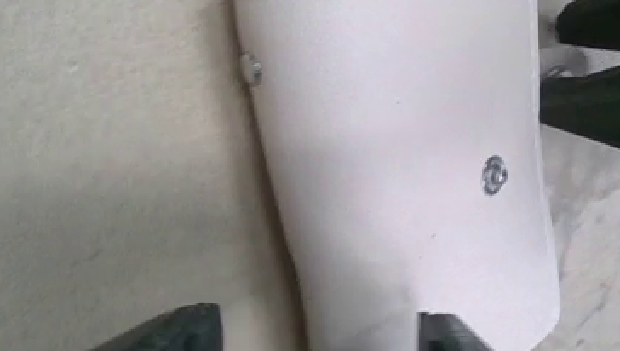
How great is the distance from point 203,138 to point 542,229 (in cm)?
9.4

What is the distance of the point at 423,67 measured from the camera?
152mm

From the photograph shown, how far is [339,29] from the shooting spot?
5.52 inches

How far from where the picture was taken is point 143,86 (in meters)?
0.14

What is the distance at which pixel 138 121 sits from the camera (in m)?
0.14

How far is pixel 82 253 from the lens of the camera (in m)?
0.14

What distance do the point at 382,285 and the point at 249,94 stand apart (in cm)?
4.9

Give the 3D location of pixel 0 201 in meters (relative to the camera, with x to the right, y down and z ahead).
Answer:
(-0.051, 0.004, 0.124)

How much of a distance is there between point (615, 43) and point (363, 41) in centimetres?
12.4

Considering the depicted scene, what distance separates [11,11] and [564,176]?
0.20 meters

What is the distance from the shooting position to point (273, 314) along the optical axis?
16.9cm

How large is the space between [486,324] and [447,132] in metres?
0.05

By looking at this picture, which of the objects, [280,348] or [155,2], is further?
[280,348]

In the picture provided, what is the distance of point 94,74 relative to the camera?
13.3 cm

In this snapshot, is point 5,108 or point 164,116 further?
point 164,116

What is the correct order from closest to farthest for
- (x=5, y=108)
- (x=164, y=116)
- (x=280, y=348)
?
(x=5, y=108), (x=164, y=116), (x=280, y=348)

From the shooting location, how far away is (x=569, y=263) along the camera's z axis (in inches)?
10.70

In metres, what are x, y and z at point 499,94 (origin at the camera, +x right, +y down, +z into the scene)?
(0.045, -0.019, 0.171)

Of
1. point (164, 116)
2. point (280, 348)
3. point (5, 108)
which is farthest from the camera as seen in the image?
point (280, 348)

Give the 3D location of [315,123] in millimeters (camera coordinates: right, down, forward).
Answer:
(1, -10, 144)

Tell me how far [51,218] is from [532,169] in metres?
0.12

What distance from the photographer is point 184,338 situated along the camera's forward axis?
0.392 ft
